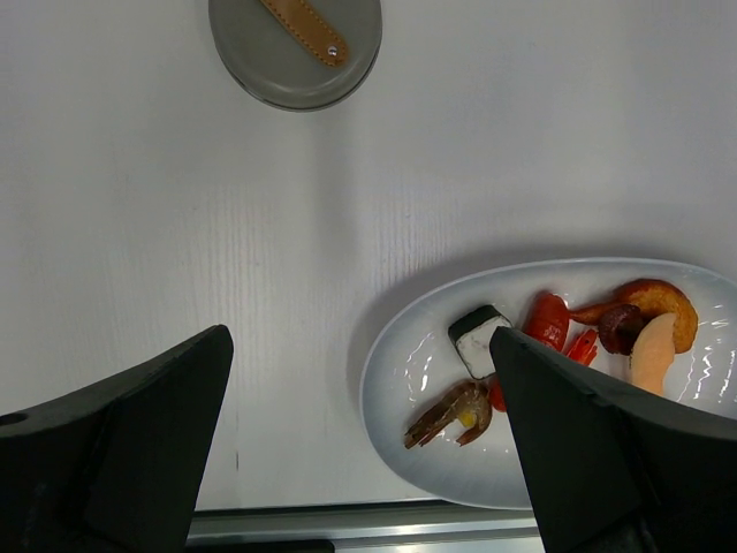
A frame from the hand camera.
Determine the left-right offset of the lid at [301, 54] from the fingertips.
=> Estimate: 0.042 meters left.
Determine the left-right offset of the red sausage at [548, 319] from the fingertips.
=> Estimate: 0.128 meters right.
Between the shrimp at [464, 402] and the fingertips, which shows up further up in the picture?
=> In the picture, the fingertips appear further up.
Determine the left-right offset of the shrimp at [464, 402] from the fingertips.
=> Estimate: 0.072 meters right.
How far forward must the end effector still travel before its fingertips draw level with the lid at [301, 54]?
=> Close to 0.202 meters.
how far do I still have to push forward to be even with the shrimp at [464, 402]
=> Approximately 0.067 meters.
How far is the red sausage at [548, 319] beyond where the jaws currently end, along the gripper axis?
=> 0.104 meters from the fingertips.
